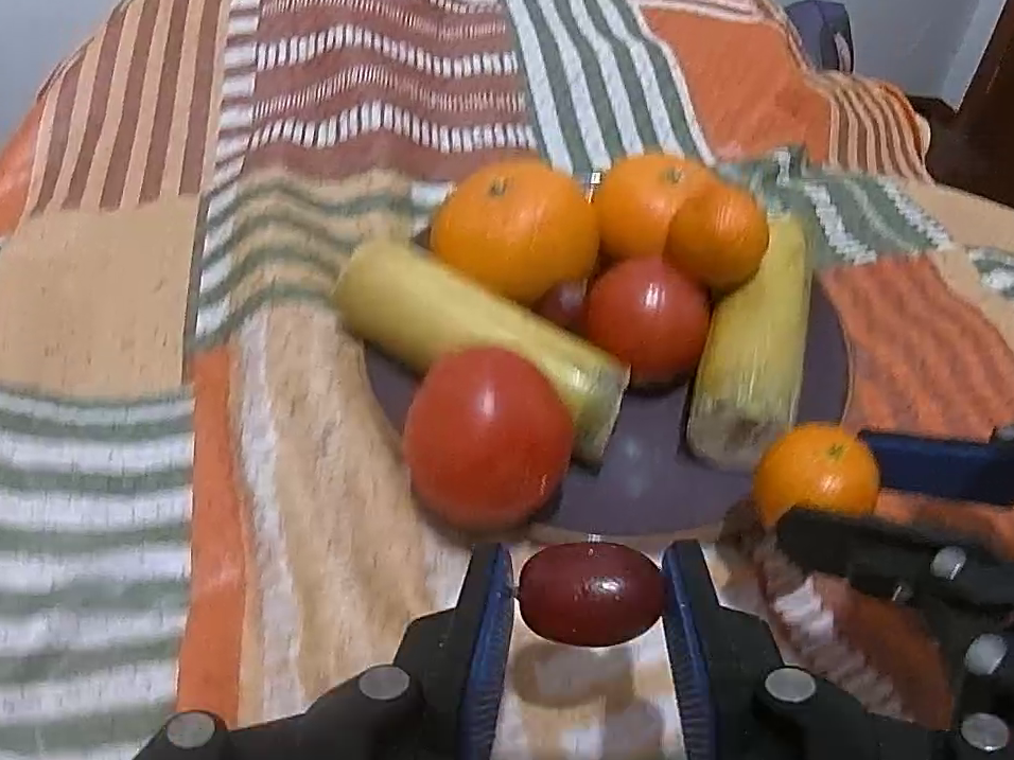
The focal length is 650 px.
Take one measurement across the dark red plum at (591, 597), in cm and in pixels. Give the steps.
Real size ~ 2.0 cm
Edge pixels: (591, 541), (591, 648)
Apparent size = 648 - 541 = 107 px
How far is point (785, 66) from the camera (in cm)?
41.1
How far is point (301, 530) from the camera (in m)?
0.189
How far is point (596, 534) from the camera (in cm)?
19.5
